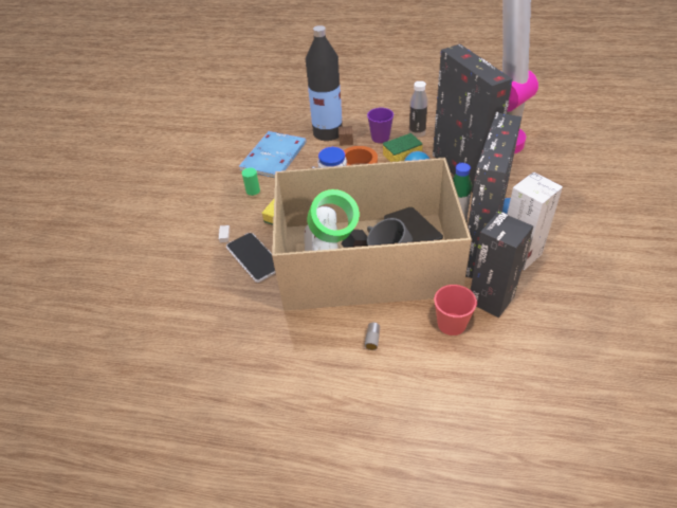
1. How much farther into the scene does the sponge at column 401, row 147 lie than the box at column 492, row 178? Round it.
0.49 meters
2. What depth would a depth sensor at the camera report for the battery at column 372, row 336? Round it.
1.08 meters
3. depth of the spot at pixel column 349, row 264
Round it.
1.08 meters
